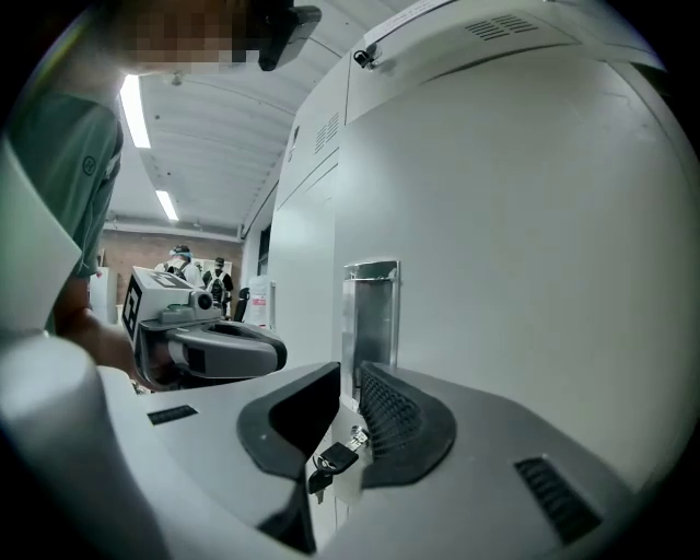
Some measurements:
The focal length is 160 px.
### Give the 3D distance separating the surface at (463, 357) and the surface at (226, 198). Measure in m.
3.550 m

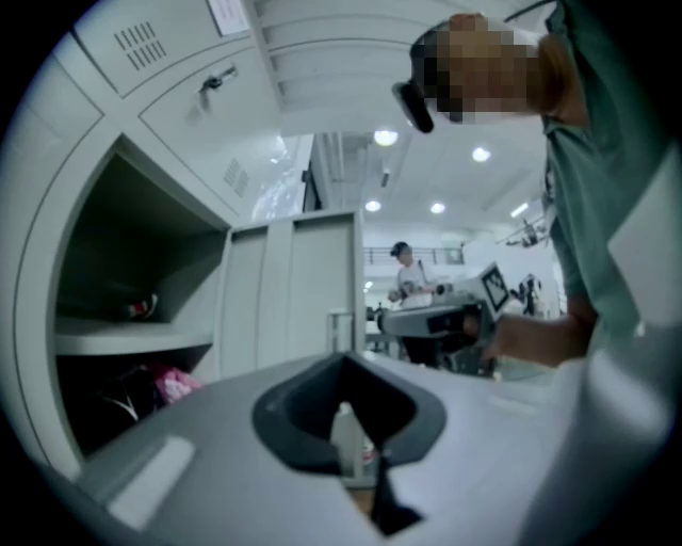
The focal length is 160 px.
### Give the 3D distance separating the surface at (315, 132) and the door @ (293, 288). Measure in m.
1.513 m

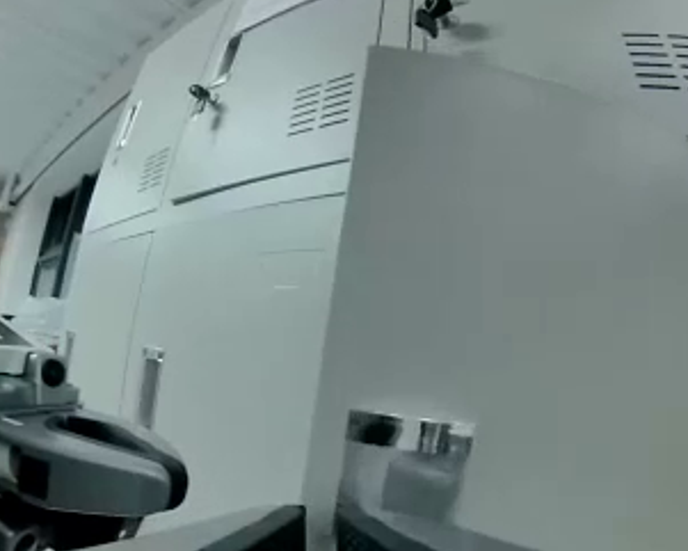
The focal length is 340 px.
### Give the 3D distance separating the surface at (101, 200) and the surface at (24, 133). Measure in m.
3.217 m

